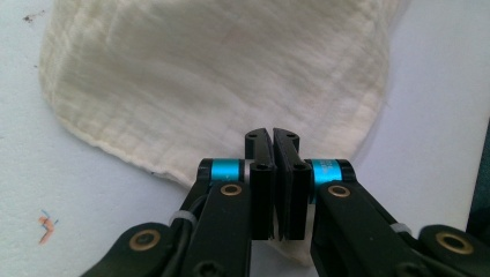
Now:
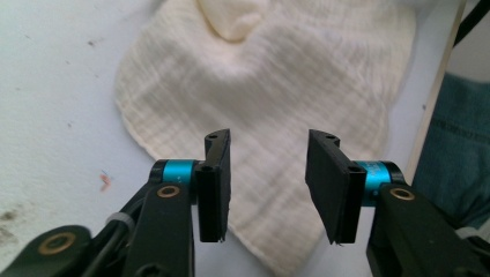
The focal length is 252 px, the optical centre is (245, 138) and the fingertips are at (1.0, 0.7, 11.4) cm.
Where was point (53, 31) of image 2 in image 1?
out of view
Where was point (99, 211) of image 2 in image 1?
[37, 275]
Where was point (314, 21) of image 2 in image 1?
out of view
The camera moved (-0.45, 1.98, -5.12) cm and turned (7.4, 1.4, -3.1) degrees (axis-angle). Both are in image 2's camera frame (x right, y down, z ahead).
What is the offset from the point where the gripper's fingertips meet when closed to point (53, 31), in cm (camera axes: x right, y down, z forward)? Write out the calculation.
Same point in image 1: out of view, so can't triangulate
Depth by eye ≈ 22.3 cm
Right of the camera ≈ -17.2 cm
Down from the camera ≈ -9.6 cm
From the fingertips = (right, down, depth) - fingertips = (-17.2, -9.6, 22.3) - (1.0, 0.7, 11.4) = (-18.2, -10.3, 10.9) cm
Is that point where the fingertips would close? no
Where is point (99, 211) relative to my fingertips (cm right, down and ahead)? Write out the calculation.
Same point in image 1: (37, 275)
Lens distortion: small
With the camera's turn undone = (37, 275) rotated by (-7.4, -1.4, 3.1) degrees = (0, 311)
Parallax in y = 311 - 211 = 100 px
Pixels from centre = 311 - 138 = 173 px
Depth = (focal length · move down - pixels from centre · move ahead) / parallax = (252 · 1.98 - 173 · (-5.12)) / 100 = (498.96 - (-885.76)) / 100 = 1384.72 / 100 = 13.8 cm
Right of the camera = (x - centre x) · depth / focal length = (99 - 245) · 13.8 / 252 = -8.0 cm
Down from the camera = (y - centre y) · depth / focal length = (211 - 138) · 13.8 / 252 = 4.0 cm
From the fingertips = (right, down, depth) - fingertips = (-8.0, 4.0, 13.8) - (1.0, 0.7, 11.4) = (-9.0, 3.3, 2.4) cm
Is that point where the fingertips would close? no
